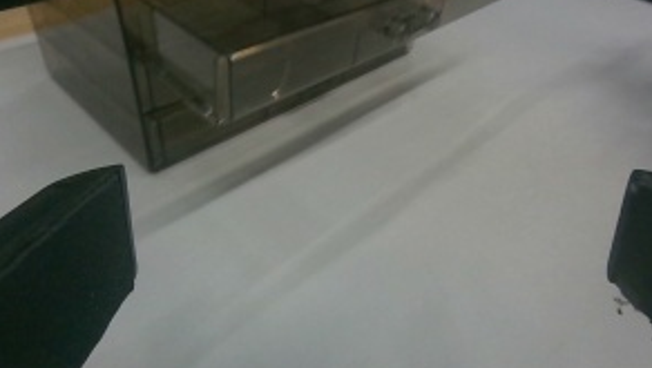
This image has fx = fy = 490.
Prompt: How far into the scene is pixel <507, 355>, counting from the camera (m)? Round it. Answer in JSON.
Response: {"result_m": 0.21}

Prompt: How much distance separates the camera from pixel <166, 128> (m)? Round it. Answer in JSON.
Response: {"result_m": 0.26}

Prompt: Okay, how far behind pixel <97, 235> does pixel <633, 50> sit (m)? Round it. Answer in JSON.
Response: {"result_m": 0.36}

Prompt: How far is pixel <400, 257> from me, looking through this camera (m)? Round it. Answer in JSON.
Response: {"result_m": 0.24}

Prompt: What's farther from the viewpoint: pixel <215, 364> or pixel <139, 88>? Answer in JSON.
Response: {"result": "pixel <139, 88>"}

